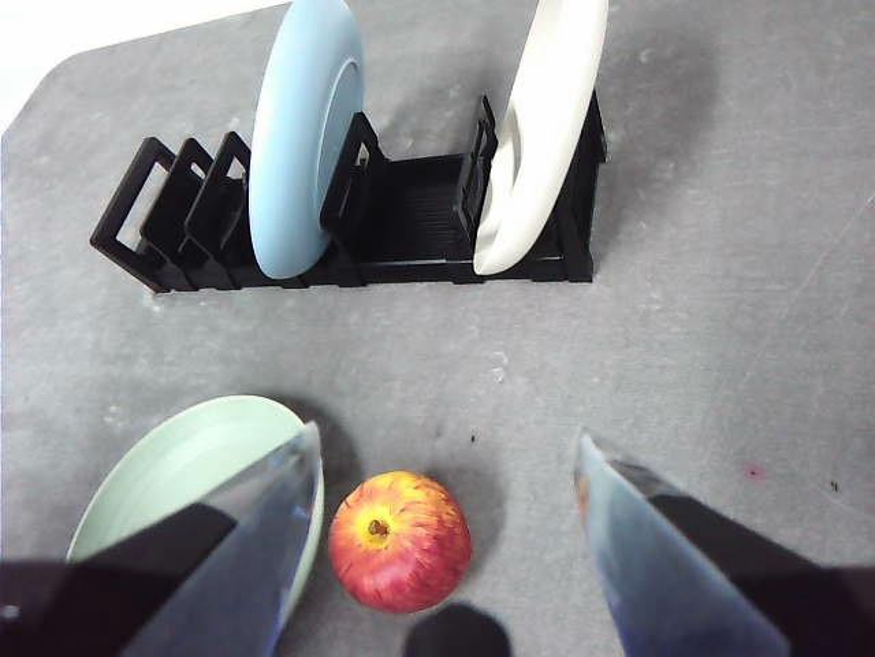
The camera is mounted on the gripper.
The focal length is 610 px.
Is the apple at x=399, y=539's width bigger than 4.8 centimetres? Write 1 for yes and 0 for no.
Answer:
1
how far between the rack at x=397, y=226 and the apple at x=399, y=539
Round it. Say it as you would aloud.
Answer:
Twenty-six centimetres.
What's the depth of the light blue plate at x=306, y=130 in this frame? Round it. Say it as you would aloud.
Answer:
Thirty-five centimetres.
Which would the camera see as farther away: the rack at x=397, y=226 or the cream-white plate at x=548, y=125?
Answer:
The rack.
